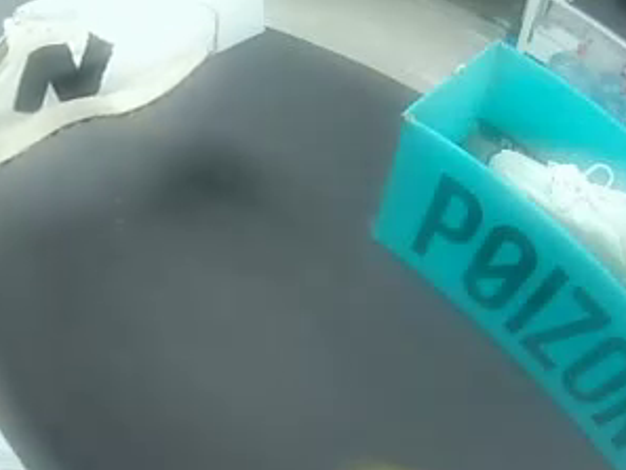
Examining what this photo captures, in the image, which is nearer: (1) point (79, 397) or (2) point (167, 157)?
(1) point (79, 397)

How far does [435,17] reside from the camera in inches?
111.64

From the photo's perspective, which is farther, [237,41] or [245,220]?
[237,41]

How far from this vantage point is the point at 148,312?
1.293 ft

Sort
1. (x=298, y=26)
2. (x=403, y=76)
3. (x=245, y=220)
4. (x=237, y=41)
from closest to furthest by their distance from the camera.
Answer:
(x=245, y=220) → (x=237, y=41) → (x=403, y=76) → (x=298, y=26)

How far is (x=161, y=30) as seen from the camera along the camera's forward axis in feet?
1.187

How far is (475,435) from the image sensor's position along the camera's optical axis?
1.181 feet

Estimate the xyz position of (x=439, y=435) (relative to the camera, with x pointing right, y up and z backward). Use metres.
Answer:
(0.121, -0.166, -0.356)

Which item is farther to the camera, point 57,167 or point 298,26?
point 298,26

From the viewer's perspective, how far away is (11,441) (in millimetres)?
296

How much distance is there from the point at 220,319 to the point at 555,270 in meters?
0.302

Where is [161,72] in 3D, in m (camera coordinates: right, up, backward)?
(-0.127, 0.153, -0.373)

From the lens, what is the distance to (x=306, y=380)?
0.373 metres

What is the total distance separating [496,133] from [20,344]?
0.655 meters

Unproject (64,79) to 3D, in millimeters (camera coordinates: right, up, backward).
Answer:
(-201, 146, -327)

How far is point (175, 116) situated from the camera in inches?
22.82

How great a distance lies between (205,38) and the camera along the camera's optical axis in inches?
15.37

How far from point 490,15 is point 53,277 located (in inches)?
146.68

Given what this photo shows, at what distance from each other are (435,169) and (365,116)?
269mm

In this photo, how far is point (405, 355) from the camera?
1.311 ft

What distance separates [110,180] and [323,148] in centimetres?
26.5

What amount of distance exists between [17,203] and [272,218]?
31.7cm

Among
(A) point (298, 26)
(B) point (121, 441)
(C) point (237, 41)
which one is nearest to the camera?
(B) point (121, 441)
